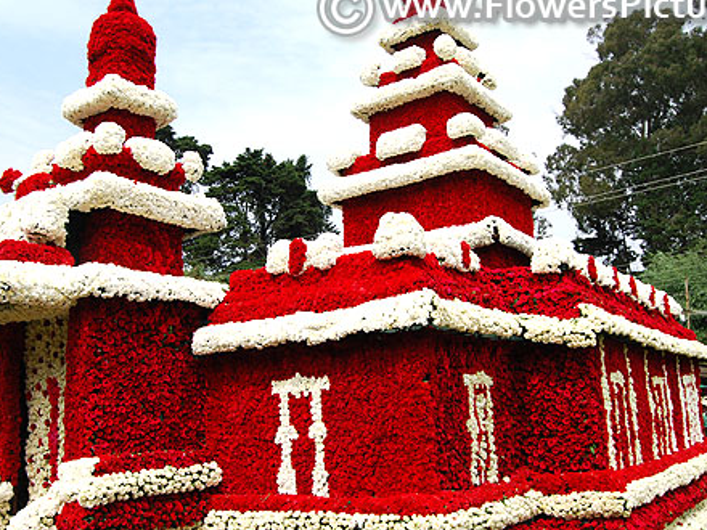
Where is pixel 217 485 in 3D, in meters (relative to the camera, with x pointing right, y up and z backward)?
(-1.91, -3.11, -10.05)

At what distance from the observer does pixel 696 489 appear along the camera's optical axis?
42.5ft

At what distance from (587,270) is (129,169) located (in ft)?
22.5

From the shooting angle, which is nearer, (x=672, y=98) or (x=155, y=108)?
(x=155, y=108)

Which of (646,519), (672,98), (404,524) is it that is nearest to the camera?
(404,524)

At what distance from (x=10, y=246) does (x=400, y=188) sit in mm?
6675

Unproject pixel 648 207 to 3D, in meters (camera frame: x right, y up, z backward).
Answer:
(18.51, 3.57, -45.78)

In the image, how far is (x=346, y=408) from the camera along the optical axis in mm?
9009

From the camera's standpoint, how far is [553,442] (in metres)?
9.70

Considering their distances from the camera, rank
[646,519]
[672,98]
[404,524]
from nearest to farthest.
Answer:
[404,524] < [646,519] < [672,98]

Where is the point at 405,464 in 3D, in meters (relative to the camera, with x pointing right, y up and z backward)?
(0.61, -2.34, -8.40)

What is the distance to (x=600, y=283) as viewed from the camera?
36.0 ft

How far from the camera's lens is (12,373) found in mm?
10362

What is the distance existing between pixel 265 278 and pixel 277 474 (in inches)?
109

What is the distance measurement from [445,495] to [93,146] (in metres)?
6.73

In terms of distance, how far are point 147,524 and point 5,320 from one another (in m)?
3.44

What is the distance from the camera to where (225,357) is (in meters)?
10.3

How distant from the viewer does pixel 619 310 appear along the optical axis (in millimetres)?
11097

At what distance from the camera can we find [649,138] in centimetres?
4682

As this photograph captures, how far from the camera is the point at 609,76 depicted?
49.5 meters

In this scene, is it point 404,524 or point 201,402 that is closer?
point 404,524

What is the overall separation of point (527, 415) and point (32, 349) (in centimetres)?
717

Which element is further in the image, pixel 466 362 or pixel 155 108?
pixel 155 108
